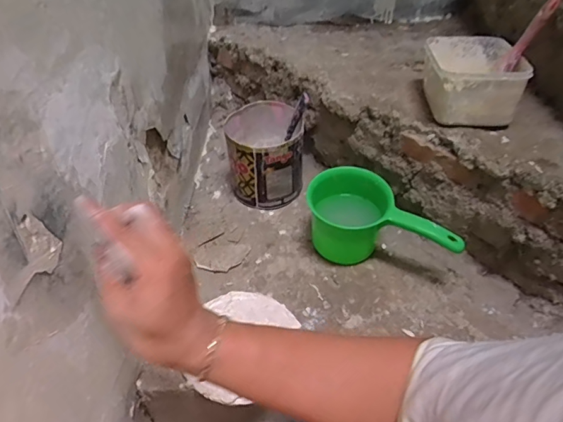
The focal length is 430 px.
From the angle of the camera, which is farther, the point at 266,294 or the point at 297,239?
the point at 297,239

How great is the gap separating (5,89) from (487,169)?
57.5 cm

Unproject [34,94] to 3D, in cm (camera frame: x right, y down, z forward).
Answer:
(-20.5, -9.7, 36.1)

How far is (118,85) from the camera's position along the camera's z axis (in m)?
0.52

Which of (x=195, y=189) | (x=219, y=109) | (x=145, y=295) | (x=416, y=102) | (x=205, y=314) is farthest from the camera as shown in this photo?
(x=219, y=109)

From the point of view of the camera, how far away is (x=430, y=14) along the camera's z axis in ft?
3.38

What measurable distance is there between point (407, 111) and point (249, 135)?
31.6 centimetres

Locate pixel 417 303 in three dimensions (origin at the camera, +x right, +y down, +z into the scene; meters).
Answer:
(0.212, 0.145, 0.677)

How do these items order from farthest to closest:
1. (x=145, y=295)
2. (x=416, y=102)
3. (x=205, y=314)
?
(x=416, y=102) → (x=205, y=314) → (x=145, y=295)

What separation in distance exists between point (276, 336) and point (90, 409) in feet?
0.75

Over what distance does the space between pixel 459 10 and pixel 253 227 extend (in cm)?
68.5

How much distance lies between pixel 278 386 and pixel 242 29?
88.5 cm

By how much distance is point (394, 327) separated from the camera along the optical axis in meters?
0.64

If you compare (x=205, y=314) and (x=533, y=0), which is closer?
(x=205, y=314)

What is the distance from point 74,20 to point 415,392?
17.81 inches

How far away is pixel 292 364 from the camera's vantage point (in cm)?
34.0

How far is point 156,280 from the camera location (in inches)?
12.05

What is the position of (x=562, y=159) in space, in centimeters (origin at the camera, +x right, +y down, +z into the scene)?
(38.7, -7.2, 59.6)

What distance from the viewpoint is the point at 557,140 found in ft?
2.04

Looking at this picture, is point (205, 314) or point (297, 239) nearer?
point (205, 314)

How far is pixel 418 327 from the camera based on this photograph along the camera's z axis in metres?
0.64

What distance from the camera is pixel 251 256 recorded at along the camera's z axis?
2.473 ft

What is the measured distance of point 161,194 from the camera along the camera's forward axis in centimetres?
65.7
